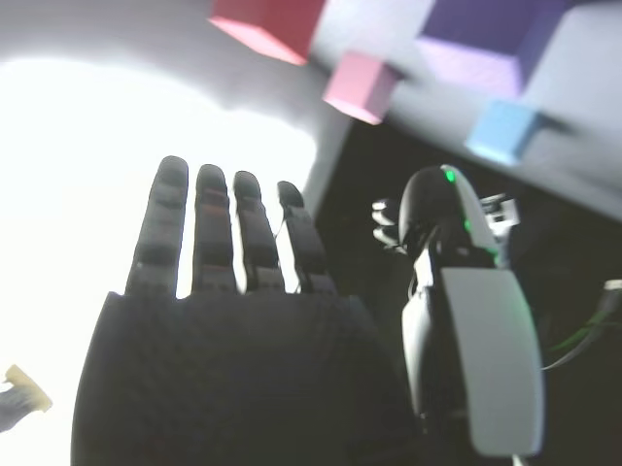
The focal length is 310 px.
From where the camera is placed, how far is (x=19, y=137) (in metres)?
0.294

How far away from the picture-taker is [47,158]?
319 mm

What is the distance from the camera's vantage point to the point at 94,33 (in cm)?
30.0

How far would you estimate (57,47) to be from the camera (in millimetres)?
283

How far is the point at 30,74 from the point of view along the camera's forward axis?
27.8 cm

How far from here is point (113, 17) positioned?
0.304m

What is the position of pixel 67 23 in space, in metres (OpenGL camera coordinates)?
(-0.238, 0.221, -0.280)

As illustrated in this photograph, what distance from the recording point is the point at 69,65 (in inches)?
11.71

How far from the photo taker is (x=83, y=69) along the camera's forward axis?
1.011ft

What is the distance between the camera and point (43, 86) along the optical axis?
11.43 inches
